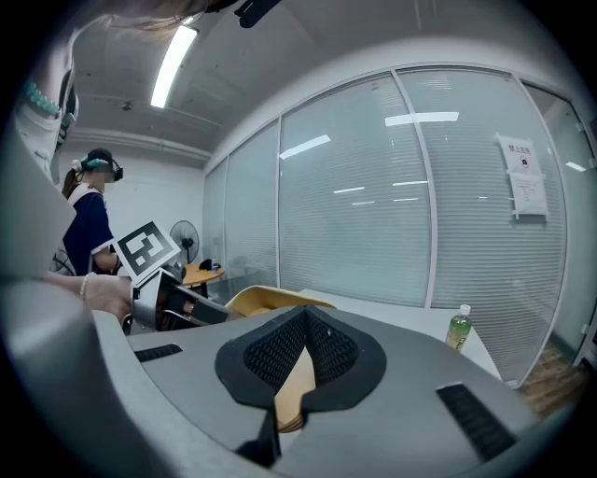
Give a pixel on a fan, and its distance along the optical axis in m. -> (184,233), 2.01m
